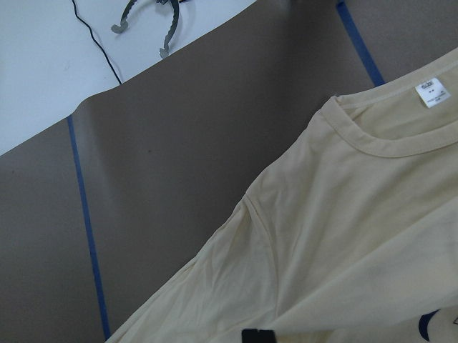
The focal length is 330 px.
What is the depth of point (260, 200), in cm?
35.9
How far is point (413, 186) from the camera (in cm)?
30.4
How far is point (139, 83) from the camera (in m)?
0.456
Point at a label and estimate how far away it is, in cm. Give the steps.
Location: (433, 93)
Edge pixels: (425, 81), (439, 102)
Apparent size = sqrt((439 - 425)^2 + (102 - 81)^2) = 25 px
True size: about 2.4 cm
Depth = focal length * true size / apparent size = 330 * 2.4 / 25 = 31.7 cm
